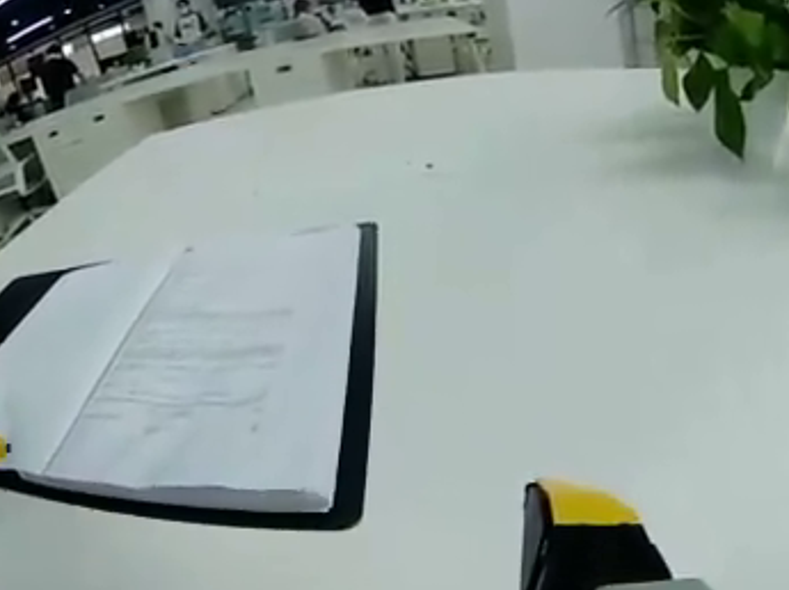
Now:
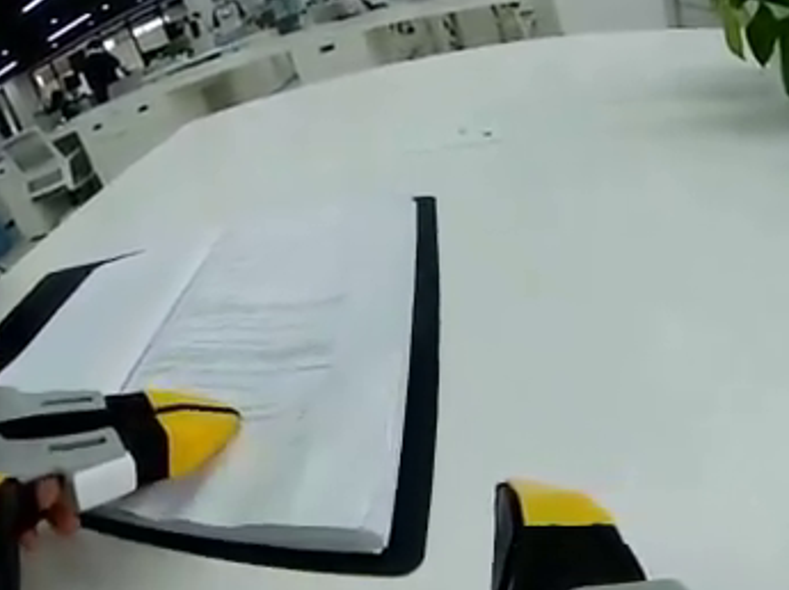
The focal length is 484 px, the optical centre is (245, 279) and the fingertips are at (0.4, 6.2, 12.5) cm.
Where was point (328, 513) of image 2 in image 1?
[279, 481]
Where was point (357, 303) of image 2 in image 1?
[304, 314]
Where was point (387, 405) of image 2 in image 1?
[328, 396]
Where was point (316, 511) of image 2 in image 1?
[267, 477]
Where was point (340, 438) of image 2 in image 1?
[288, 421]
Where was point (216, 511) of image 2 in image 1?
[178, 480]
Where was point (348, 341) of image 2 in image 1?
[296, 345]
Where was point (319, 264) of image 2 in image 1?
[271, 279]
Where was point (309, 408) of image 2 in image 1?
[262, 397]
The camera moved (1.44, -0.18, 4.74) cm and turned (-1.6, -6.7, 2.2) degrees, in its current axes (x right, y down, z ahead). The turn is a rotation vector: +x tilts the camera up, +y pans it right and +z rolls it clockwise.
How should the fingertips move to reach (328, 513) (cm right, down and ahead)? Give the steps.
In image 1: (279, 481)
Lens distortion: too large to triangulate
Depth ≈ 17.8 cm
Right of the camera ≈ 3.4 cm
Down from the camera ≈ 9.5 cm
From the fingertips = (right, down, depth) − fingertips = (3.4, 9.5, 17.8) − (0.4, 6.2, 12.5) = (3.0, 3.3, 5.3) cm
Between the fingers? no
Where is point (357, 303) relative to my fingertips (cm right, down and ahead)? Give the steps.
In image 1: (304, 314)
Lens distortion: small
Corrected for the turn = (304, 314) rotated by (1.6, 6.7, -2.2) degrees = (363, 298)
Shift in x = 363 − 357 = 6 px, too small to triangulate
Depth ≈ 30.1 cm
Right of the camera = (x − centre x) × depth / focal length = (357 − 245) × 30.1 / 484 = 7.0 cm
Down from the camera = (y − centre y) × depth / focal length = (303 − 279) × 30.1 / 484 = 1.5 cm
From the fingertips = (right, down, depth) − fingertips = (7.0, 1.5, 30.1) − (0.4, 6.2, 12.5) = (6.6, -4.7, 17.6) cm
Between the fingers? no
